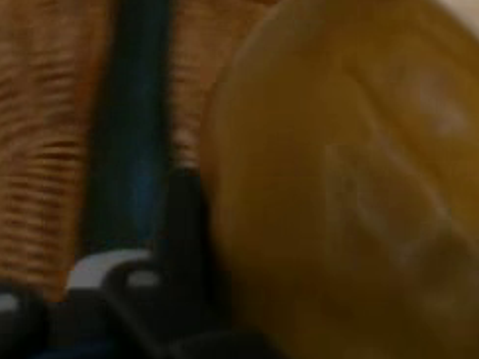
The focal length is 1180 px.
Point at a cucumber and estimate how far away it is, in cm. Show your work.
Pixel: (134, 99)
Edge pixels: (102, 81), (170, 87)
Apparent size = sqrt((170 - 102)**2 + (87 - 81)**2) = 68 px
True size ~ 2.2 cm
Depth = focal length * true size / apparent size = 1180 * 2.2 / 68 = 38.2 cm
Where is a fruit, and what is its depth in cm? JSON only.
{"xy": [383, 189], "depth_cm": 14.5}
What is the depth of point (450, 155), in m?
0.15
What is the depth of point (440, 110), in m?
0.15
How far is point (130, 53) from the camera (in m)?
0.37
